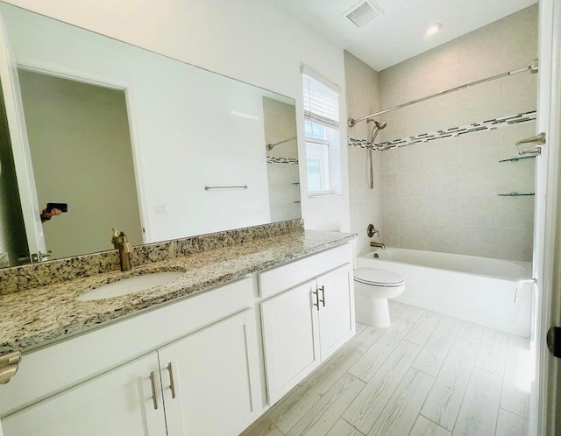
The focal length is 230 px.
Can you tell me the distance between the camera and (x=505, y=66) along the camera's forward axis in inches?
82.7

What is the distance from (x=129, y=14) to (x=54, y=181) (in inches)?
34.6

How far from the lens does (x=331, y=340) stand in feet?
4.76

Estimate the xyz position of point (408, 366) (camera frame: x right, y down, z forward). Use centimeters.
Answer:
(85, 99, 150)

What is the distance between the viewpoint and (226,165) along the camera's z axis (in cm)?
152

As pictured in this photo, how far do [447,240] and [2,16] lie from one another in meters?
3.54

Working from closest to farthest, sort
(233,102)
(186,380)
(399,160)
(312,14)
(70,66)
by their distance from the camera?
(186,380) → (70,66) → (233,102) → (312,14) → (399,160)

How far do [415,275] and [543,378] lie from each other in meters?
2.01

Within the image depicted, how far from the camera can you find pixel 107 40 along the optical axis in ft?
3.44

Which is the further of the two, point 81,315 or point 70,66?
point 70,66

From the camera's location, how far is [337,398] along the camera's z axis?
130 cm

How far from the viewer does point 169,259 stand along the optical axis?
4.00 ft

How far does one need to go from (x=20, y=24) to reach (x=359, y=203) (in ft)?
8.80

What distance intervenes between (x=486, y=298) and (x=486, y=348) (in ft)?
1.38

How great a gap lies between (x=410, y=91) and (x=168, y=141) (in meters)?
2.79

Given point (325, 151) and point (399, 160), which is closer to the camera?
point (325, 151)

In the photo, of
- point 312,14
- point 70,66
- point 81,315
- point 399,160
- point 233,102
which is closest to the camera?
point 81,315

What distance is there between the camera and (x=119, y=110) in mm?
1094

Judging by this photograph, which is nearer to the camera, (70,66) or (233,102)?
(70,66)

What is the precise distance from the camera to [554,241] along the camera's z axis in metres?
0.40

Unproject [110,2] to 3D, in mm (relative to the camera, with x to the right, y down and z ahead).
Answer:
(-790, -1001, 1046)

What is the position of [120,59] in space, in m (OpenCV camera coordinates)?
(-0.77, -0.76, 1.09)

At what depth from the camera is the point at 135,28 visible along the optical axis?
1120mm
